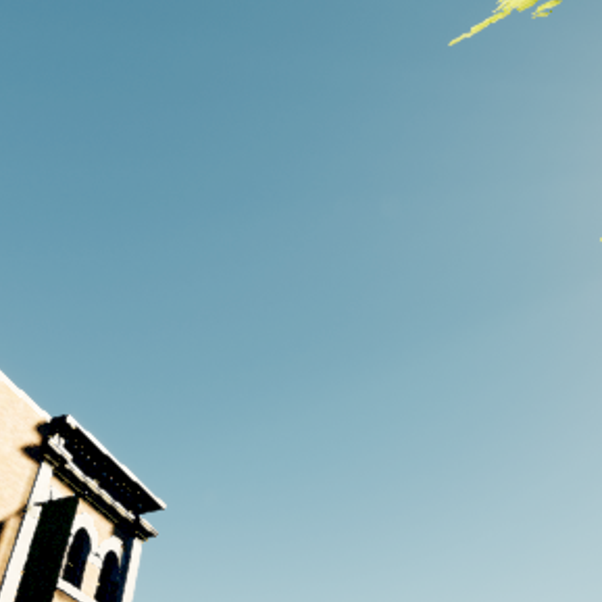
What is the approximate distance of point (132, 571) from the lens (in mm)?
12952

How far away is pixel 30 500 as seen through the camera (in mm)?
10958

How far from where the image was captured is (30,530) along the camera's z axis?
10744 mm

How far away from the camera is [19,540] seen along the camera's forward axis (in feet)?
34.3

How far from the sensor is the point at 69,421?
12.3 metres

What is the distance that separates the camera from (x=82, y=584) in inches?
461
